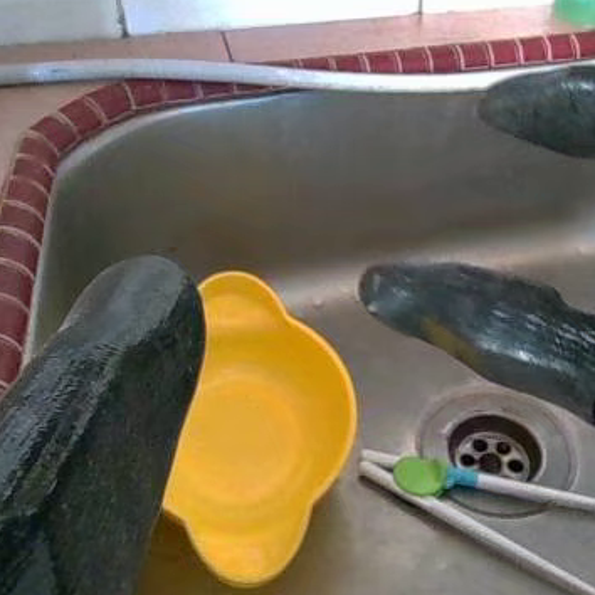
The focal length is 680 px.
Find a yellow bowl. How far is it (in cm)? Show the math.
Position in the image: (259, 442)
Opposite edges: (239, 587), (286, 307)
Apparent size = √((286 − 239)² + (587 − 307)²) = 284 px
Real size ≈ 13.0 cm
Distance from the camera = focal length × real size ÷ apparent size = 680 × 13.0 ÷ 284 = 31.1 cm
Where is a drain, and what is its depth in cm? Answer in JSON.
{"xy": [498, 447], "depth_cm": 38.6}
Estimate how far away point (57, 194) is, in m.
0.302
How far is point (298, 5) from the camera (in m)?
0.439
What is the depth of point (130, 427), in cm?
7.1
